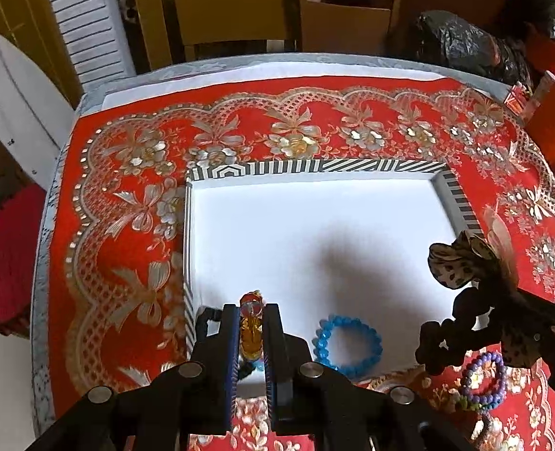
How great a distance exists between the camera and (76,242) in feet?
0.932

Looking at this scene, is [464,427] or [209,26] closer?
[464,427]

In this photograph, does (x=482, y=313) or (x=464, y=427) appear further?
(x=464, y=427)

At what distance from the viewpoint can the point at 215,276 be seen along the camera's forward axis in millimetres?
278

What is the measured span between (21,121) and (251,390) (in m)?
0.839

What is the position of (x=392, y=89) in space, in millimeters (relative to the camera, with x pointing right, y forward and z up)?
(224, 490, 261)

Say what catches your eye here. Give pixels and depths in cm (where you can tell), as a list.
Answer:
- blue bead bracelet [348, 344]
- purple bead bracelet [484, 378]
- white tray [319, 168]: 32.9 cm
- red floral tablecloth [119, 251]: 28.5 cm

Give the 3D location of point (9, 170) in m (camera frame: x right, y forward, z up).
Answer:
(-0.810, 0.605, 0.184)

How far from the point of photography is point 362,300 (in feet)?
0.915

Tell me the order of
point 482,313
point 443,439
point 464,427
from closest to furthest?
point 443,439 → point 482,313 → point 464,427

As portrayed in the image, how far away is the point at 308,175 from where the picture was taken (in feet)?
1.100

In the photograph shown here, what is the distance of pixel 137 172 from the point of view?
34.2 centimetres

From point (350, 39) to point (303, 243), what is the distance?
2.814 ft

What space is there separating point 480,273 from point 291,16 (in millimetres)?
918

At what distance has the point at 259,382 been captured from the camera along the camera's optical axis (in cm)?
23.2

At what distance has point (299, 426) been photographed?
2.55 inches

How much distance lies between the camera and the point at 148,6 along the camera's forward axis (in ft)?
2.232

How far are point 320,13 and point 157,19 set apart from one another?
522mm
